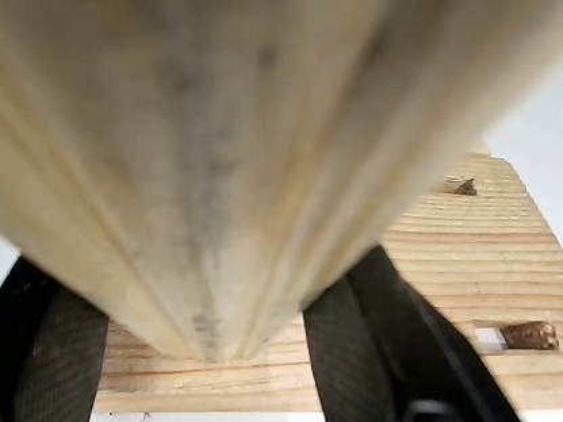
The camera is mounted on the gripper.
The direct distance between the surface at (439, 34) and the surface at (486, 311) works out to 15.2 centimetres.
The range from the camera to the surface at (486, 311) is 17.3 centimetres.
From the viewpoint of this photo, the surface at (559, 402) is 17.0 centimetres away.
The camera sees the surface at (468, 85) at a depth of 5.4 centimetres.
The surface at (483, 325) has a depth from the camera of 17.1 centimetres.
